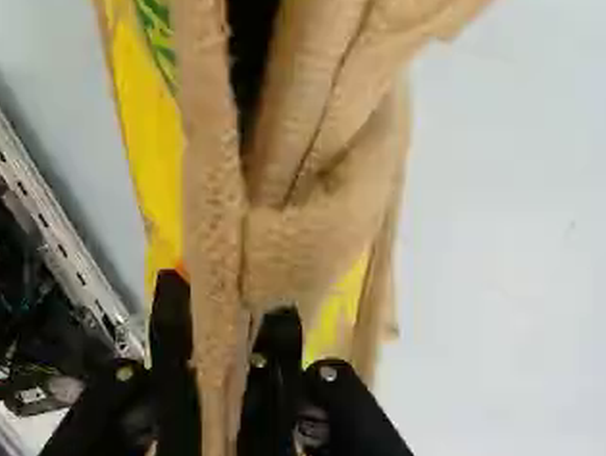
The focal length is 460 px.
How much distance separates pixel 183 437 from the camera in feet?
0.361

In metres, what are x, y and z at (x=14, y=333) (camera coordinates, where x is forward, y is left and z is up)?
(0.574, 0.381, -0.143)

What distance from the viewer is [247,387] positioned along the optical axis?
12.5 centimetres

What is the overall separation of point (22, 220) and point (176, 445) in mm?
545

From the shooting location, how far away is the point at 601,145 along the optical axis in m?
0.618

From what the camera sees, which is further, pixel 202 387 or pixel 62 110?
pixel 62 110

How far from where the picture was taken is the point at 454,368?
31.94 inches

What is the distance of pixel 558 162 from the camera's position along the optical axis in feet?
2.059

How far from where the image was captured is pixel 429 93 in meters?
0.573

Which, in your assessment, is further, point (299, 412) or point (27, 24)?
point (27, 24)

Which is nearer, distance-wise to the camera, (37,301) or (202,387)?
(202,387)

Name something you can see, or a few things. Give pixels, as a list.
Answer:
- bag [360,64]

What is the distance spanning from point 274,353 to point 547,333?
743mm

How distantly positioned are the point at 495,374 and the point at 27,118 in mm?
807

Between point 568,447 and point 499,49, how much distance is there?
0.719m

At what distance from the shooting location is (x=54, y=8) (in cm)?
49.0

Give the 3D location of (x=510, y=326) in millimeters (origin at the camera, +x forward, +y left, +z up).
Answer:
(766, -303, -143)

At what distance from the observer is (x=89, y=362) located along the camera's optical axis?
620 millimetres
